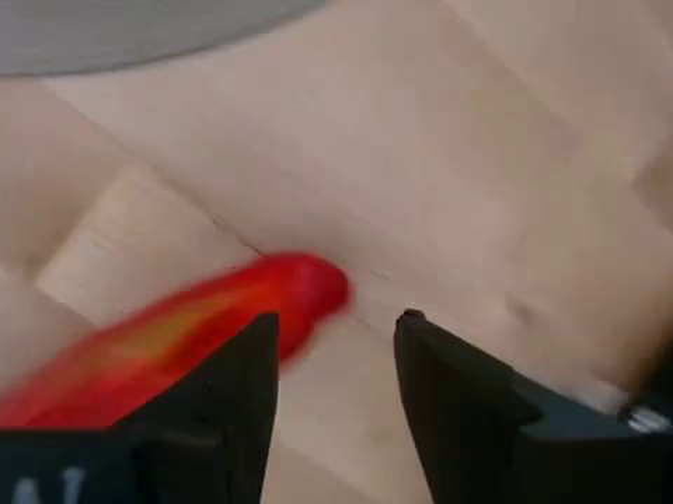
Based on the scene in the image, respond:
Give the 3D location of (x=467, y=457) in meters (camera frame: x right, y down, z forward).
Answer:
(0.021, 0.034, 0.076)

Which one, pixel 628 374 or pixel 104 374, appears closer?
pixel 104 374

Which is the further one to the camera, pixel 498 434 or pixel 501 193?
pixel 501 193

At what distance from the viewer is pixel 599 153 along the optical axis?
0.17 metres

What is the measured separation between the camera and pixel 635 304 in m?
0.18

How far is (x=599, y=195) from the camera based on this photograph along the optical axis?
0.571ft

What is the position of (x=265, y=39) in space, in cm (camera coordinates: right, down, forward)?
(-2.2, -6.4, 13.7)

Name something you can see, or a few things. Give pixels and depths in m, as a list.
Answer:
- red chili (177, 349): 0.118 m

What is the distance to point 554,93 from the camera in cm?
16.4

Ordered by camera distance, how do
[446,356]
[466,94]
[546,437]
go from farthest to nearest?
[466,94], [446,356], [546,437]

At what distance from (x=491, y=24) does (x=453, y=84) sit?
0.02 meters

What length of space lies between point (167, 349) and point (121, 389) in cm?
1.5

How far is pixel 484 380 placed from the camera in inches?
2.85

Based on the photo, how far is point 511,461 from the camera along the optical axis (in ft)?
0.21

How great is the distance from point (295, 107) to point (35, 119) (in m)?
0.07

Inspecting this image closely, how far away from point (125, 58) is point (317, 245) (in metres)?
0.08

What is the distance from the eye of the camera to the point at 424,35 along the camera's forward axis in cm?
15.0

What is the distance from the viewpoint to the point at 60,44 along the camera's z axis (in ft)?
0.40
